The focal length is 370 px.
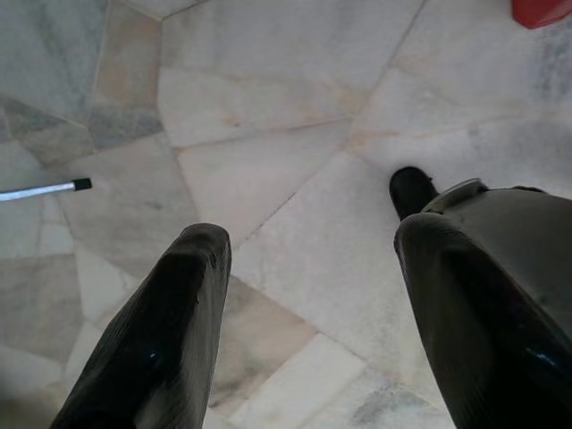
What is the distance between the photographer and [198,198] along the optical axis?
683mm

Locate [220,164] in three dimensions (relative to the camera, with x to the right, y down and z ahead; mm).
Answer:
(-127, -90, 662)

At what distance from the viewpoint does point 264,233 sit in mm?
668

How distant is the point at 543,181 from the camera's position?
57.3 cm

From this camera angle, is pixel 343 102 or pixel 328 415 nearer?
pixel 343 102

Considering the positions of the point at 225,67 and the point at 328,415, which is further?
the point at 328,415

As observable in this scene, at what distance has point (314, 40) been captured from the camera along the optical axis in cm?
59.4

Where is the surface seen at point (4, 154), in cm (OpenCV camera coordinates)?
(-61.5, -13.0, 77.7)

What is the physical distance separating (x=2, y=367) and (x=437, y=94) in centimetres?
118.5

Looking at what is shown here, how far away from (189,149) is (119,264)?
0.298 m

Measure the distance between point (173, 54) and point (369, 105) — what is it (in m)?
0.354

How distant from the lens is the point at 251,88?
62.6 cm

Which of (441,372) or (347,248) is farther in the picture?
(347,248)

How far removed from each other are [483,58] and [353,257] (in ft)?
1.229

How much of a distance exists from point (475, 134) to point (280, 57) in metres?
0.339

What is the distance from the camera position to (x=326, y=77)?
23.64 inches

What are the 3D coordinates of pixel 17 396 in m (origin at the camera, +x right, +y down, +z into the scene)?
(-0.704, 0.467, 0.938)

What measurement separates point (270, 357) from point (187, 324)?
27.81 inches

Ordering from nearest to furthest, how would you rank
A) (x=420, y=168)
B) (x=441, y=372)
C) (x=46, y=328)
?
(x=441, y=372) → (x=420, y=168) → (x=46, y=328)

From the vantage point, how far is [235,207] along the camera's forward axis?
670mm

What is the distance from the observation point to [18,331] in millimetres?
891

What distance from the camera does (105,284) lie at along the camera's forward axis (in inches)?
30.86

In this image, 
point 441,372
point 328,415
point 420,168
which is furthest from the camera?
point 328,415
